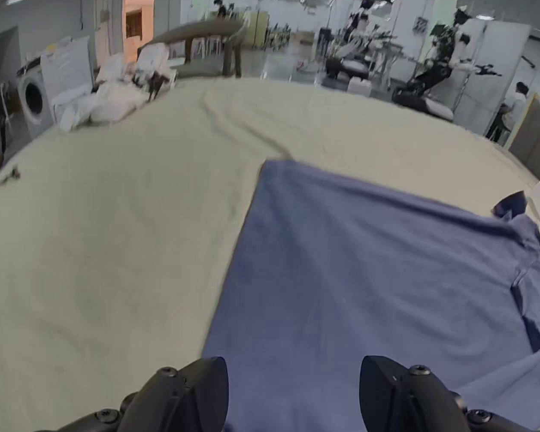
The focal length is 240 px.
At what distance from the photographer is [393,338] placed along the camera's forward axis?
7.38 inches

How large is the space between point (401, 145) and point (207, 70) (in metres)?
1.144

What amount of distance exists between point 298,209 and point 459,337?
0.249 m

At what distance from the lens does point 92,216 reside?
11.31 inches

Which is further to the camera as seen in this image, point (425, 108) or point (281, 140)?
point (425, 108)

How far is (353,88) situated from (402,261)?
343.6 centimetres

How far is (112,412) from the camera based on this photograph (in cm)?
5.5

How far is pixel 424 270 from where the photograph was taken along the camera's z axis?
249 mm

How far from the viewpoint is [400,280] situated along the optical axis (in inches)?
9.36

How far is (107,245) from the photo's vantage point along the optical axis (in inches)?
9.95

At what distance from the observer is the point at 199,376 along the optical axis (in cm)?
7.8

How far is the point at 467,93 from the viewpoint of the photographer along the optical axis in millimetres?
2309

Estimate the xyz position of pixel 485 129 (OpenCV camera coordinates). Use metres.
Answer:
(2.393, -1.120, 1.949)

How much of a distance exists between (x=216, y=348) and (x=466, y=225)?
42.1 centimetres

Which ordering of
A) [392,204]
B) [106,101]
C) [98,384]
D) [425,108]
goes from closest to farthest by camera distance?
[98,384] → [392,204] → [106,101] → [425,108]

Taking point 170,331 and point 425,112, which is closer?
point 170,331

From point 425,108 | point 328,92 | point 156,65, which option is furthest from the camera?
point 425,108

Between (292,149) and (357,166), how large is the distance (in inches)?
4.73

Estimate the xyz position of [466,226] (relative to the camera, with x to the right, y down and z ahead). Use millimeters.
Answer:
(332, 6, 324)

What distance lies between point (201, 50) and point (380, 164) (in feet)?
20.052

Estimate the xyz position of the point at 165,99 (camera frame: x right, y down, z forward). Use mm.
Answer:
(-331, -373, 675)

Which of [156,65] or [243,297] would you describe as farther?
[156,65]

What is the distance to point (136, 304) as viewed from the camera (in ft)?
0.663
